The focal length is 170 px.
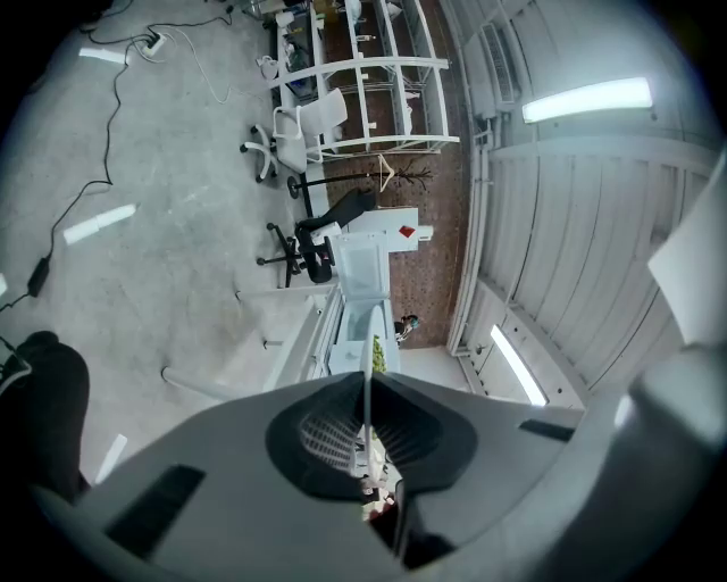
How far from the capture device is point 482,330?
259.2 cm

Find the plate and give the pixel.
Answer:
(366, 398)

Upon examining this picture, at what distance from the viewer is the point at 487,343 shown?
2.42 m

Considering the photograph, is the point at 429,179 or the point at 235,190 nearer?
the point at 235,190

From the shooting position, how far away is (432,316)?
10.163 ft

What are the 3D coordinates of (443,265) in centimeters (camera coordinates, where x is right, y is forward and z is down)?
(126.6, 260.8, -37.8)

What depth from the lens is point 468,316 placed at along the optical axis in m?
3.06

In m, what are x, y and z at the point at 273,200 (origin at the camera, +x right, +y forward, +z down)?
(-0.872, 1.396, -0.835)

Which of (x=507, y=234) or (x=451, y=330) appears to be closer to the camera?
(x=507, y=234)

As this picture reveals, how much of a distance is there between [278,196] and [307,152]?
0.52 m

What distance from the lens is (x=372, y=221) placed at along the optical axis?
5.859 feet

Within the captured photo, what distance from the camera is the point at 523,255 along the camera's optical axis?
147.8 centimetres

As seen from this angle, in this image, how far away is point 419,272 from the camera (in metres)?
2.68

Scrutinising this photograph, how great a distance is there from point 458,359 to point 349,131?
4269mm

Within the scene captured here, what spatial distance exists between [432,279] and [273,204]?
8.114 feet

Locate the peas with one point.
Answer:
(379,354)

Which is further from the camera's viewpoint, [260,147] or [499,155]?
[499,155]

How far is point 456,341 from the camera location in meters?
2.90

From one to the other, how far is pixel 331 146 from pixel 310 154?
0.711ft
